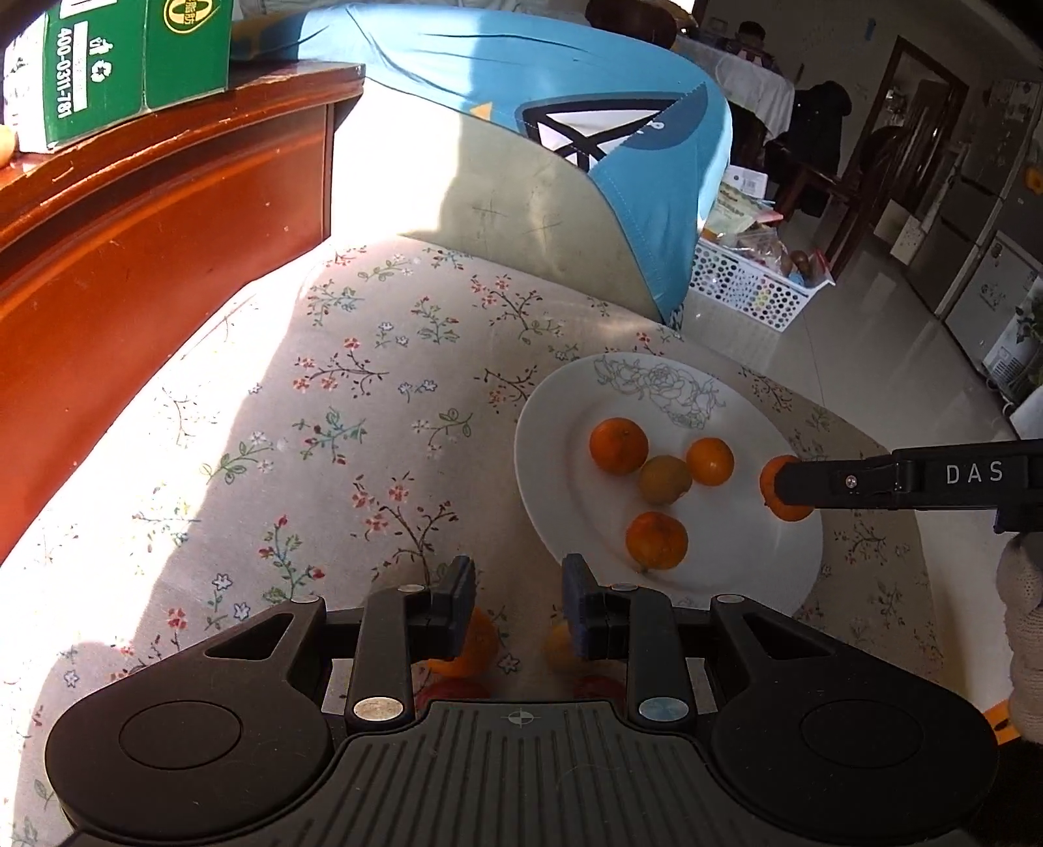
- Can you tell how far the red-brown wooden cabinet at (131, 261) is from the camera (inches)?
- It's 8 in away.
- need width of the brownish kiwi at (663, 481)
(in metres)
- It's about 0.03 m across.
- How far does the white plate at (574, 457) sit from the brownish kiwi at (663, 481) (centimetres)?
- Roughly 5 cm in a straight line.
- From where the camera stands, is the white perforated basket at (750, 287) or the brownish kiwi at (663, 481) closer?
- The brownish kiwi is closest.
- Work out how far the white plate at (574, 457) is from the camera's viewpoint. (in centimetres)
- Roughly 27 cm from the viewpoint.
